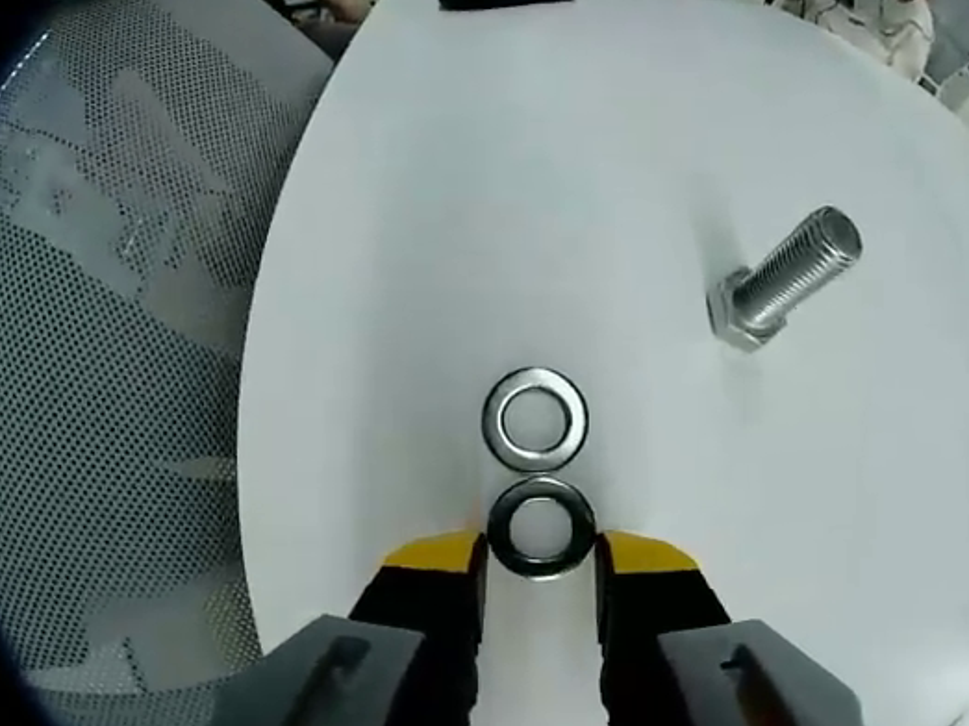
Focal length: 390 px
What's the z-distance of the washer at (545, 380) from the camera, in mm? Answer in JSON.
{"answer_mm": 137}
How much jaw opening does the washer at (545, 380) require, in mm? Answer in JSON.
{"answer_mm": 36}
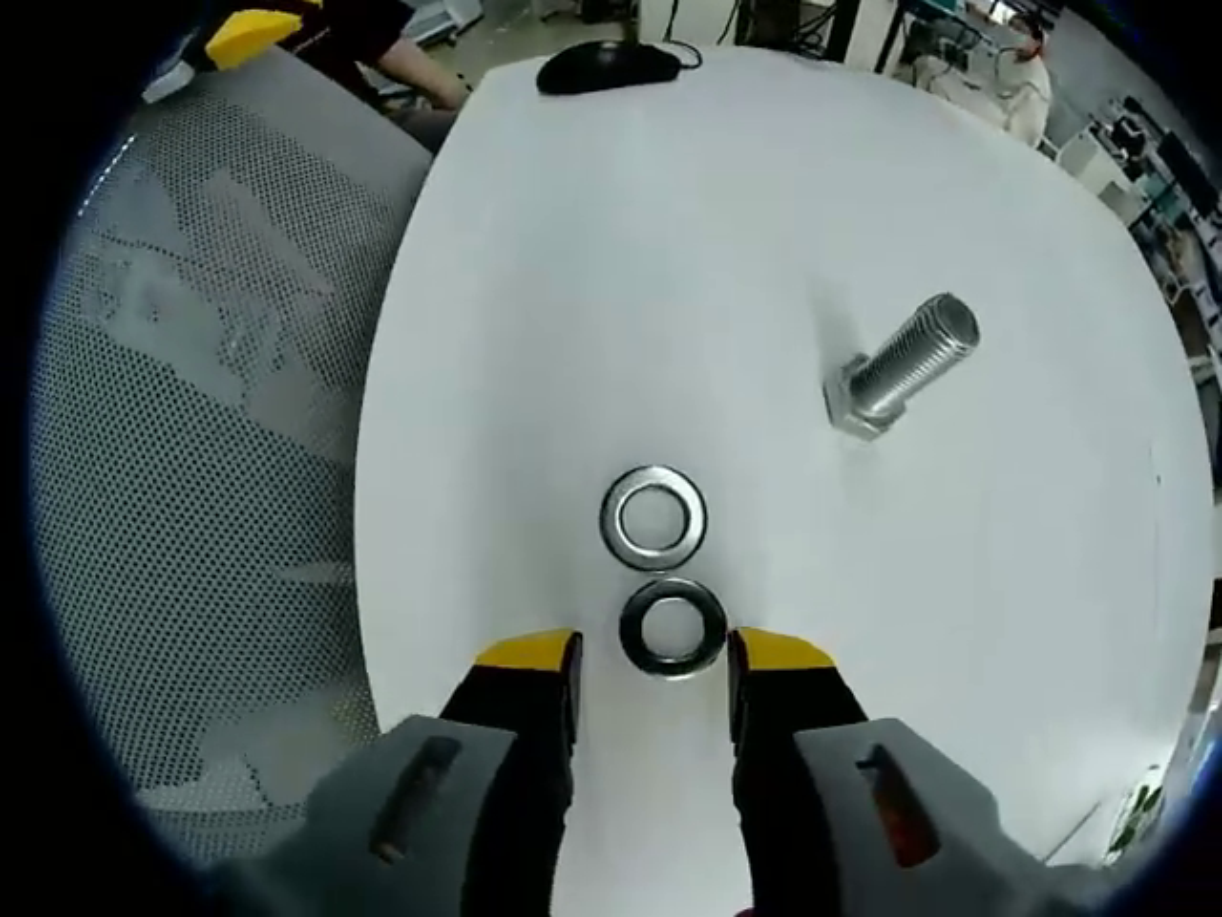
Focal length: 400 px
What's the z-distance of the washer at (655, 476) from the camera, in mm? Answer in JSON.
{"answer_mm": 140}
